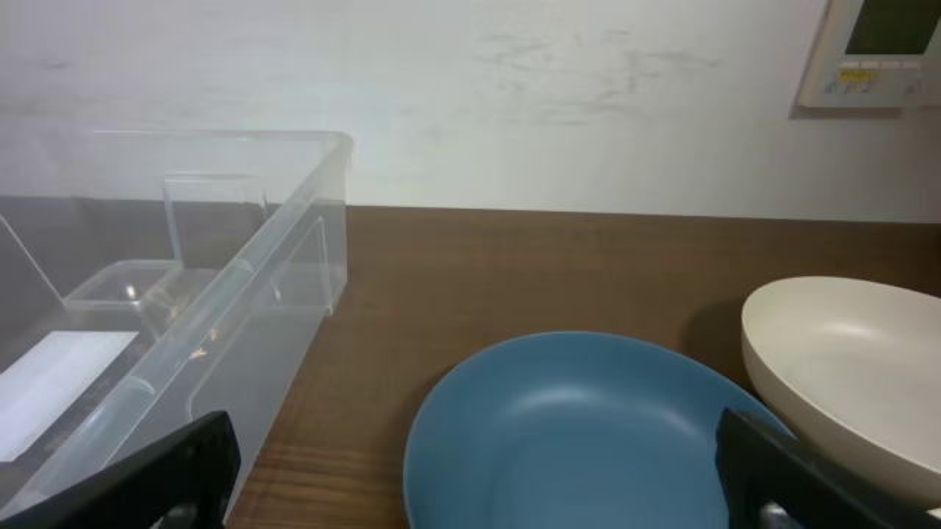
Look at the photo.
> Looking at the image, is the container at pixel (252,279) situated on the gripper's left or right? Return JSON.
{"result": "left"}
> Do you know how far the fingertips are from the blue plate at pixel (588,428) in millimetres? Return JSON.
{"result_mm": 238}
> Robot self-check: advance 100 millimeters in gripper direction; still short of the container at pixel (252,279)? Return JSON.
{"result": true}
